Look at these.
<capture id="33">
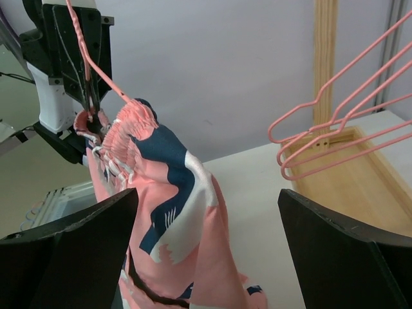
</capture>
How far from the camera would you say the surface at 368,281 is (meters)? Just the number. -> 0.072
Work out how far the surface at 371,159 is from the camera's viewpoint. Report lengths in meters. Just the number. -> 0.686
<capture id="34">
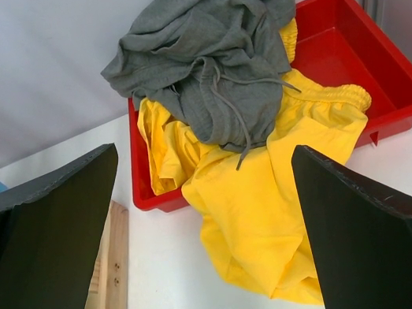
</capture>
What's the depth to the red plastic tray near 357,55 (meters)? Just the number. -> 0.530
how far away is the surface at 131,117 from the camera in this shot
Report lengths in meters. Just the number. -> 0.563
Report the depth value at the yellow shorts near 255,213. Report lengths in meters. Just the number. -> 0.422
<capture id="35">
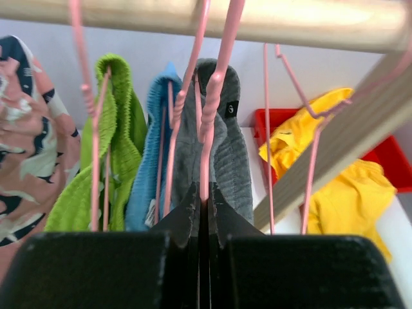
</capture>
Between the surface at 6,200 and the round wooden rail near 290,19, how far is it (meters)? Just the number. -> 0.395
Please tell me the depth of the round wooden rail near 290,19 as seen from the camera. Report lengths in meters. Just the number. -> 0.134
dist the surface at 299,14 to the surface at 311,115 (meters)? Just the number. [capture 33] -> 0.349
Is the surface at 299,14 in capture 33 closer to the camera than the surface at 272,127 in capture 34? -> no
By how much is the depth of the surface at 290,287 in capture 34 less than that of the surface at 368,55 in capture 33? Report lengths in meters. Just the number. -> 0.412
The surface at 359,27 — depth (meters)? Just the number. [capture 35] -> 0.148
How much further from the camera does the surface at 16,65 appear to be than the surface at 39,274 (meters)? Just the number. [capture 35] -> 0.296
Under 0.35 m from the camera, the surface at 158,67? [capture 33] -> no
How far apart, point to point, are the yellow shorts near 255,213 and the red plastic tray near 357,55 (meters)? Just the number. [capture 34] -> 0.342
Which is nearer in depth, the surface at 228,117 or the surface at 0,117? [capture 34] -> surface at 228,117
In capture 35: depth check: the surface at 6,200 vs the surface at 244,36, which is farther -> surface at 6,200
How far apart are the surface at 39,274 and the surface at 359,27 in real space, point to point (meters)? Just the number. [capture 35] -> 0.184
